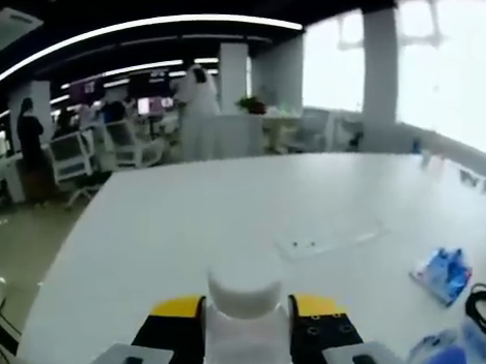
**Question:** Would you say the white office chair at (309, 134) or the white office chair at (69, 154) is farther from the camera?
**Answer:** the white office chair at (309, 134)

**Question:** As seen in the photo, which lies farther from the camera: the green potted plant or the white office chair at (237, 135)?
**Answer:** the green potted plant

